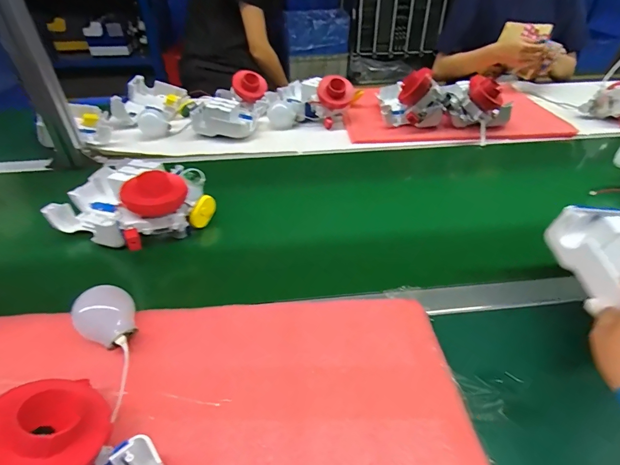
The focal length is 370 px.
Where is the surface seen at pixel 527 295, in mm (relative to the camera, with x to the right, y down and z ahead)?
(277, 80, 469)

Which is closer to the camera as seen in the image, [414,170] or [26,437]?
[26,437]

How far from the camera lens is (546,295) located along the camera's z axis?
462mm

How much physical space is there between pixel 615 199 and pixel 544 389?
1.552 feet

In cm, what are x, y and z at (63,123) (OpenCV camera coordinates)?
(-44.4, -19.6, 66.2)

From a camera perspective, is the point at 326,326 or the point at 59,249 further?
the point at 59,249

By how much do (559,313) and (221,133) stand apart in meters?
0.72

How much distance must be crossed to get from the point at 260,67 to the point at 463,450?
4.373ft

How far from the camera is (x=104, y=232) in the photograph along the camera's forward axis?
21.22 inches

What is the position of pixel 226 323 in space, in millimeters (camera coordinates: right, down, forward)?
(-98, 106, 429)

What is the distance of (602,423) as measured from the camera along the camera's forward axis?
0.38m

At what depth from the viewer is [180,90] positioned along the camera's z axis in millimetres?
1048

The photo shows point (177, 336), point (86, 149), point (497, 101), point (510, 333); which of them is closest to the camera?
point (177, 336)

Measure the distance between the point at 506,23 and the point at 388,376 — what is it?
1177 millimetres

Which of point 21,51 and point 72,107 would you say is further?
point 72,107

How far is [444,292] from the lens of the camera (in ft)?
1.61

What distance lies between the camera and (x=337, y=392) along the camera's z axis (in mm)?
371

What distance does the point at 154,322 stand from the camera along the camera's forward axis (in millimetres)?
433

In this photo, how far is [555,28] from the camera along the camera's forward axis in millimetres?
1132

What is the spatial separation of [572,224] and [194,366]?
0.44m

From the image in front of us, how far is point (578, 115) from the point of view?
0.95 meters

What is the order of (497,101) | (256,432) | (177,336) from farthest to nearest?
(497,101) > (177,336) > (256,432)

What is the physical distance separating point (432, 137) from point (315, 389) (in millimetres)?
677
